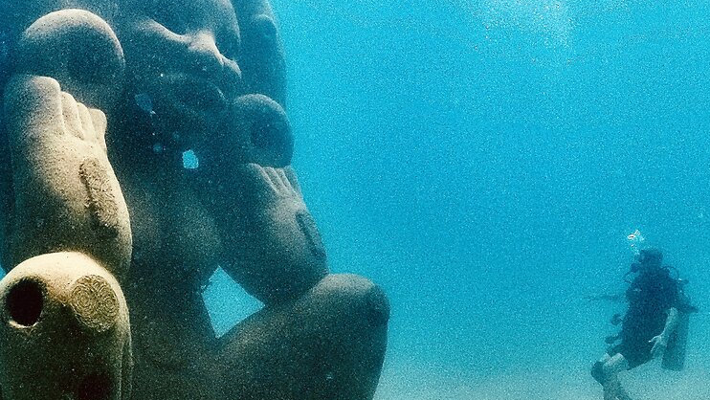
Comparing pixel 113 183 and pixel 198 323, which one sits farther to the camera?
pixel 198 323

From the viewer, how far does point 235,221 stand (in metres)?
5.03

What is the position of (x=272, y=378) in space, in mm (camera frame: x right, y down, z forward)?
(-539, 1186, 4377)

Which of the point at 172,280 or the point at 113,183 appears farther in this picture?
the point at 172,280

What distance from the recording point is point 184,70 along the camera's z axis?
4.64 meters

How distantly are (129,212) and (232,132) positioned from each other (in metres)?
1.05

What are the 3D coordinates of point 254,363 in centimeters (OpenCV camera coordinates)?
(-66, 108, 439)

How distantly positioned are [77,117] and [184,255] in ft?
3.58

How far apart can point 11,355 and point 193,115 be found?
2.44 meters

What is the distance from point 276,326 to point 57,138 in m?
1.82

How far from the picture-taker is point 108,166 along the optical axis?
344 cm

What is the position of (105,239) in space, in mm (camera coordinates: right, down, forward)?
(-1102, 186, 3086)

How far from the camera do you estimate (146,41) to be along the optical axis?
4.68 m

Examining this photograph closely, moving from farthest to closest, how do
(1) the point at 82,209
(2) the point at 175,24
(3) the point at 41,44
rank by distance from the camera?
(2) the point at 175,24 > (3) the point at 41,44 > (1) the point at 82,209

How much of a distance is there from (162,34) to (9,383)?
2.76 meters

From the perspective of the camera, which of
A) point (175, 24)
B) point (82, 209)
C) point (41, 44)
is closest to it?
point (82, 209)

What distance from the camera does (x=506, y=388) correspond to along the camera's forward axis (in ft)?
55.9

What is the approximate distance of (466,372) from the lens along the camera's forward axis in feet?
71.9

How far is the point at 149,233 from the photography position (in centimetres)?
429

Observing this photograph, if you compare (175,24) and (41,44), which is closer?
(41,44)

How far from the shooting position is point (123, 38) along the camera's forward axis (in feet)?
15.6

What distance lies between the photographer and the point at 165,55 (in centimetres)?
465

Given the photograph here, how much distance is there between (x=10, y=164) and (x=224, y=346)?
65.5 inches
